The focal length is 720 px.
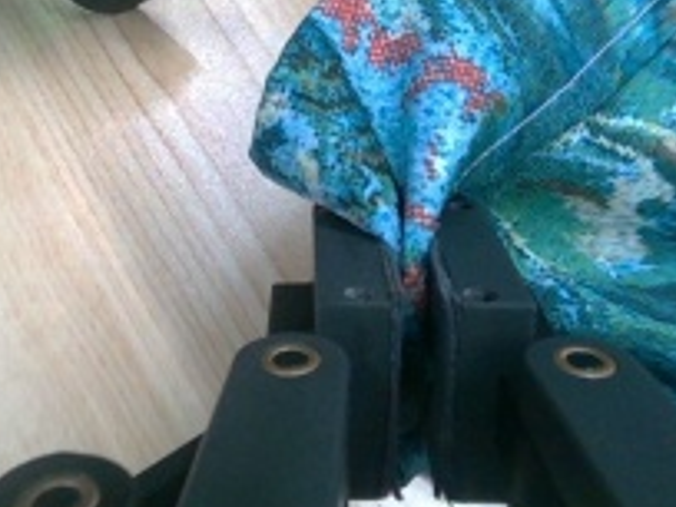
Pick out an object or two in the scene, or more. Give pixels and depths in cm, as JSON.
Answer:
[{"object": "cloth", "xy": [624, 120], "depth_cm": 12.6}]

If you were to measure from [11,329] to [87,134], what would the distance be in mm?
39

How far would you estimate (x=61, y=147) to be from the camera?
5.27 inches

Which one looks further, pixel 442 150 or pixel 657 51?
pixel 657 51

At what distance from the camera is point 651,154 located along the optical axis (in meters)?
0.124

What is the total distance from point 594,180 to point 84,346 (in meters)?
0.092

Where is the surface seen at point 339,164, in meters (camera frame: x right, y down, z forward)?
(0.000, -0.012, 0.097)

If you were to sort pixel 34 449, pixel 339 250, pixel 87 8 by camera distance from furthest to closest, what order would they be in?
pixel 87 8 > pixel 34 449 > pixel 339 250

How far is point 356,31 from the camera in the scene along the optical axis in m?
0.100

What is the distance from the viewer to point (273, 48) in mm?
150

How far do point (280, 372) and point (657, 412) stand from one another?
3.5 cm

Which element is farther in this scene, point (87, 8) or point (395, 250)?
point (87, 8)

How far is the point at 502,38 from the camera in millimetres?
105

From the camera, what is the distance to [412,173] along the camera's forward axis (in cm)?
9.5

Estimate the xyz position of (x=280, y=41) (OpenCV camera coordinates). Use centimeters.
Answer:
(-1.2, -4.5, 15.0)

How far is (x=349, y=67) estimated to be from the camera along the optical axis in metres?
0.099

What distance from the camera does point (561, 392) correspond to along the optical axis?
2.67 inches

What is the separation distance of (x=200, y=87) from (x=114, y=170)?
2.5 centimetres
